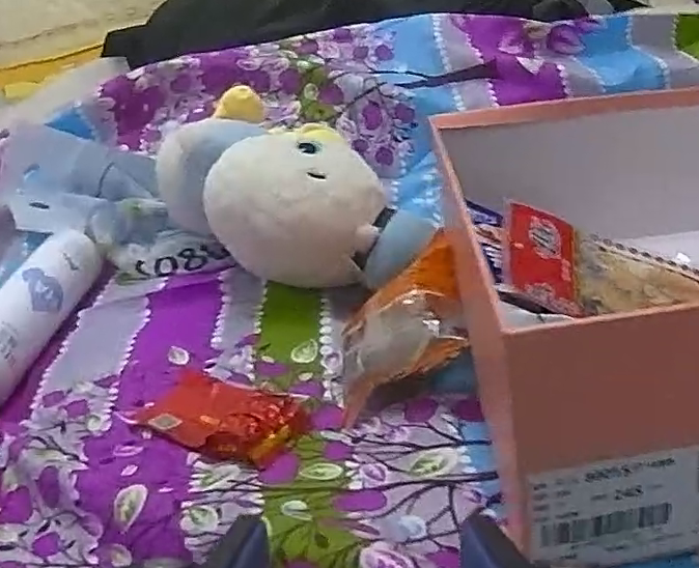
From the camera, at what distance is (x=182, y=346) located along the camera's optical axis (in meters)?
0.541

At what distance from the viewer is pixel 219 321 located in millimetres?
565

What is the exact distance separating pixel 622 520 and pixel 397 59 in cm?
66.1

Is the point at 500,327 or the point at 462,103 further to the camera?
the point at 462,103

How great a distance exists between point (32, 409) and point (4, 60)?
6.142ft

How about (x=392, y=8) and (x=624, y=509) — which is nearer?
(x=624, y=509)

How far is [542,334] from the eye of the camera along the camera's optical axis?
245 mm

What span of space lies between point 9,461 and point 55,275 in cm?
22.5

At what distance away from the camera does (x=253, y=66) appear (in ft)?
2.645

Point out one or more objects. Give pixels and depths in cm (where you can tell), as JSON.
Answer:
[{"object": "orange-and-clear snack packet", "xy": [403, 320]}, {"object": "red foil snack", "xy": [221, 419], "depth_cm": 43.2}]

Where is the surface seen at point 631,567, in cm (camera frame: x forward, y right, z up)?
(28.6, 11.6, -11.5)

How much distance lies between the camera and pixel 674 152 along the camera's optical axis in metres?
0.559

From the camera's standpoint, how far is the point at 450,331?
42.5cm

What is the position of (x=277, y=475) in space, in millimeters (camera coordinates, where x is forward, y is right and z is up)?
(390, -38, -99)

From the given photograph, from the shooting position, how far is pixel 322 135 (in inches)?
21.93

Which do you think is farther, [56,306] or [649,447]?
[56,306]

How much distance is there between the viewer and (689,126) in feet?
1.805

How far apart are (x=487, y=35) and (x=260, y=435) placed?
0.597 meters
